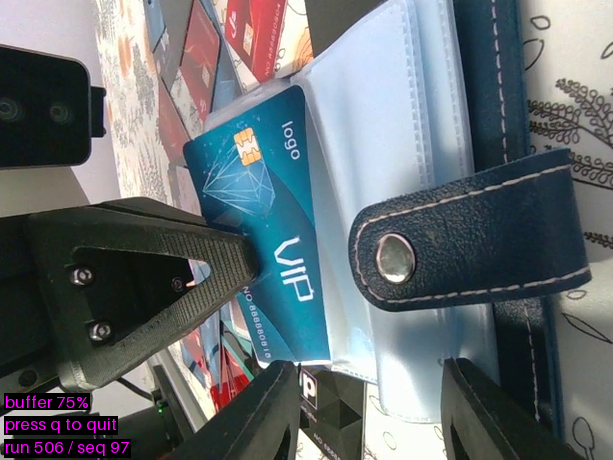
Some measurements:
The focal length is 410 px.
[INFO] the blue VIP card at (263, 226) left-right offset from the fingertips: 37 mm left
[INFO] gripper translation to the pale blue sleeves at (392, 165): 3 mm right, 45 mm up and 22 mm forward
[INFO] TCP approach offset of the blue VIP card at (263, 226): 51 mm
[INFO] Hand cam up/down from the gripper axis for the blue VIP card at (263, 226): up
